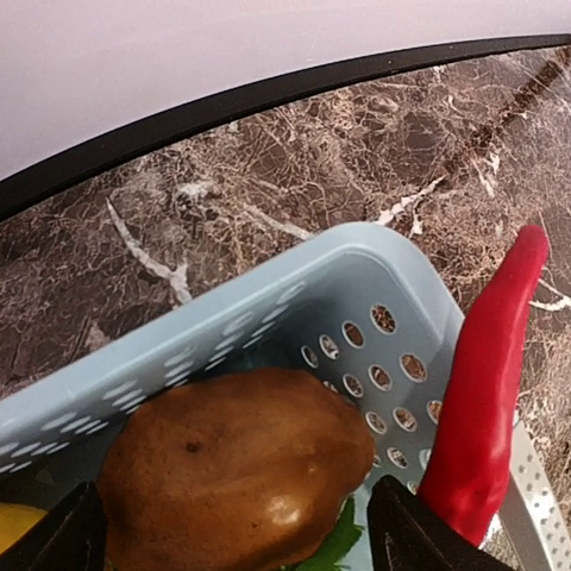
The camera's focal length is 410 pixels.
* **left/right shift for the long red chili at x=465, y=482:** Right 0.044 meters.
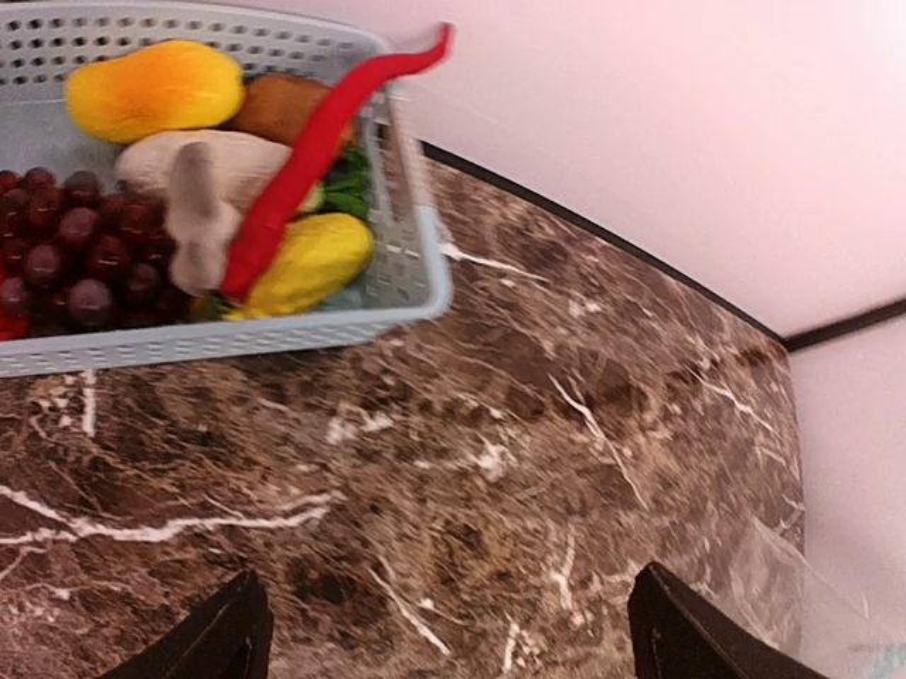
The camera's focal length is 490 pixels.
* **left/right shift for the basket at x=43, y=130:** Left 0.263 meters.
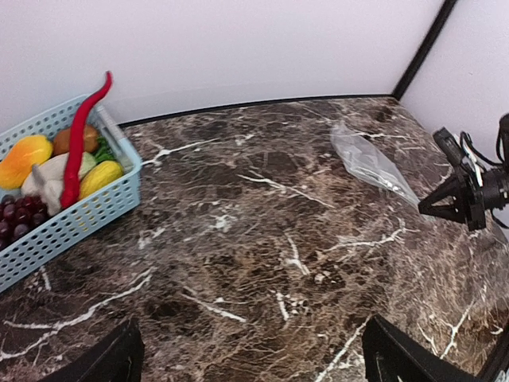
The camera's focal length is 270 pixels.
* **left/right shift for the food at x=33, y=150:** Left 0.323 meters.
